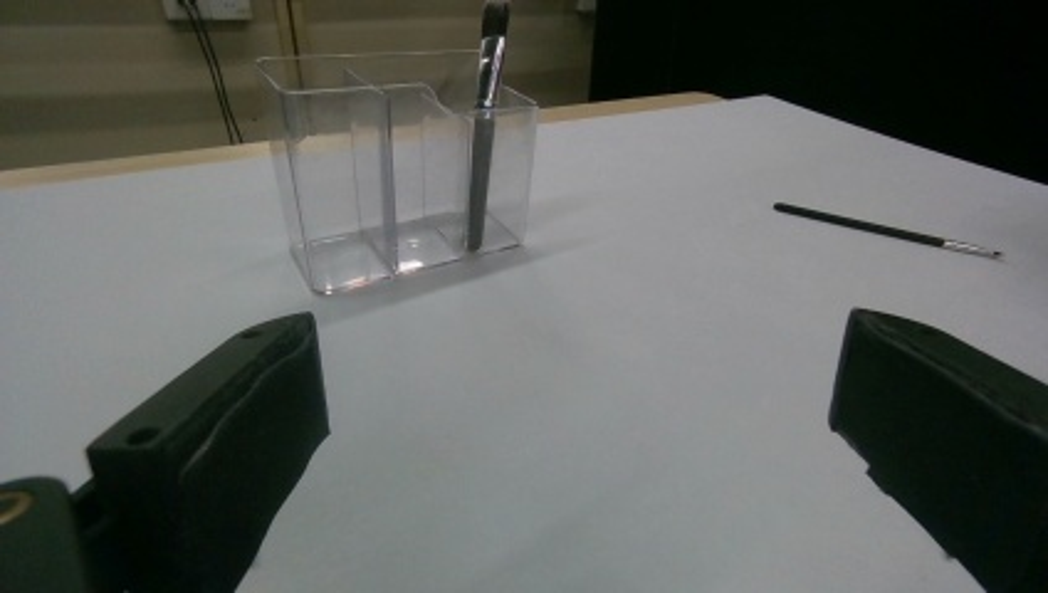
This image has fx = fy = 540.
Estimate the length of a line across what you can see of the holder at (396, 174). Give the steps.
Physical span ~ 11.5 cm
Edges: (390, 53), (427, 268)
Apparent span = sqrt((427 - 390)**2 + (268 - 53)**2) = 218 px
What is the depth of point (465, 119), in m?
0.259
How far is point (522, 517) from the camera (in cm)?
18.2
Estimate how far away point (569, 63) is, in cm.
185.5
